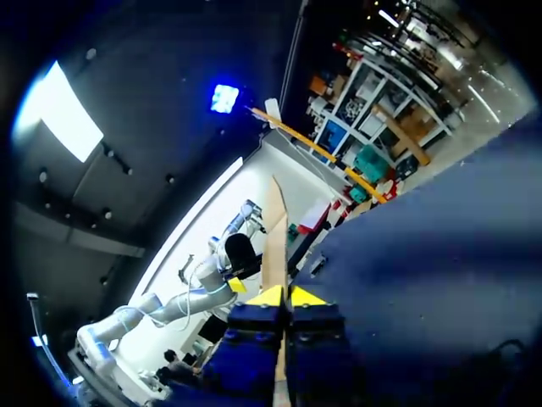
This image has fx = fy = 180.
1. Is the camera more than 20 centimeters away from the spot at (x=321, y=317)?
no
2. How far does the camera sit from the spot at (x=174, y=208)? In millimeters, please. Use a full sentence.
From the viewpoint of this photo, the spot at (x=174, y=208) is 3277 millimeters away.
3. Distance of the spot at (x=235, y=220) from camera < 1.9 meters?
yes
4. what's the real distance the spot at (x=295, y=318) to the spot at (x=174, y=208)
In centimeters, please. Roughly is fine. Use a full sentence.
The distance from the spot at (x=295, y=318) to the spot at (x=174, y=208) is 397 centimeters.
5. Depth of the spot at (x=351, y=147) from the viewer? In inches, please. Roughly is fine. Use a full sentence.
From the lens, the spot at (x=351, y=147) is about 106 inches away.
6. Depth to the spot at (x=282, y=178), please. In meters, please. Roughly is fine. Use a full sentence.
The camera is separated from the spot at (x=282, y=178) by 3.79 meters.
